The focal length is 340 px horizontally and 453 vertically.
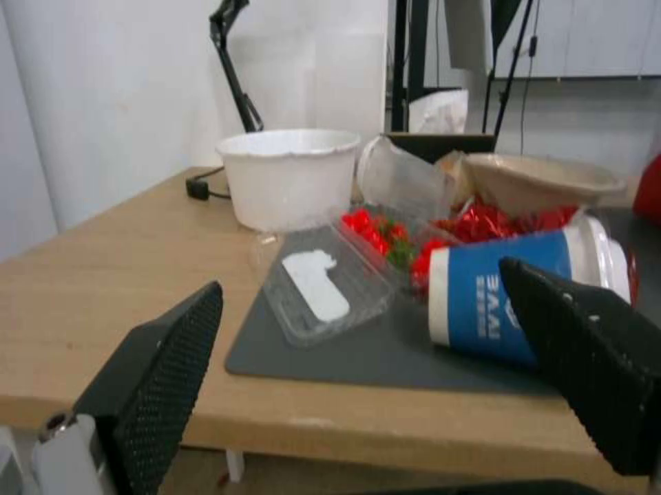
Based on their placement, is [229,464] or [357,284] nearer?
[357,284]

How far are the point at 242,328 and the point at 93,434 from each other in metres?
0.231

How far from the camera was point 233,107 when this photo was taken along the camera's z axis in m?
0.800

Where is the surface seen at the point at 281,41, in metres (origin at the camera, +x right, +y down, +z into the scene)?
(-0.113, -0.359, 0.748)

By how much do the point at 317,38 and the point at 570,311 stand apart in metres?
0.729

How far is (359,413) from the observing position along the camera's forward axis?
0.718 ft

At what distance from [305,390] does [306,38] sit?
66.7cm

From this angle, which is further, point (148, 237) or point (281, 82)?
point (281, 82)

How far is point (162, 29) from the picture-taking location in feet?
2.497

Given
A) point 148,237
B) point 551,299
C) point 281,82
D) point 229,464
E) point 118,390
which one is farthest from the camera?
point 229,464

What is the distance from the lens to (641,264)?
381 millimetres

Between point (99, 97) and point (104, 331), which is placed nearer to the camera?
point (104, 331)

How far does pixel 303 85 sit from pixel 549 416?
69.5 centimetres

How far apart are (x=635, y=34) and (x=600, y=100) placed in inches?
17.14

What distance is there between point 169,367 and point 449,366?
21.7 cm

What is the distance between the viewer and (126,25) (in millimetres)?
764

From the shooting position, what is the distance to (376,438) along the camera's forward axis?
20.8 centimetres

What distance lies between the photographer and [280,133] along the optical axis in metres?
0.612

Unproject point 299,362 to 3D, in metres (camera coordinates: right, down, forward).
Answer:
(-0.025, 0.062, 0.256)

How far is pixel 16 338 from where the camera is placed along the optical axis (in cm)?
28.4

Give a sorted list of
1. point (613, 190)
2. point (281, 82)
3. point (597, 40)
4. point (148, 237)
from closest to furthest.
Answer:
point (613, 190), point (148, 237), point (281, 82), point (597, 40)

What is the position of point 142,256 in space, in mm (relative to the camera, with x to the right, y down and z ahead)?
(-237, 2, 417)

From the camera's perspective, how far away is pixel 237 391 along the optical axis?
235 mm
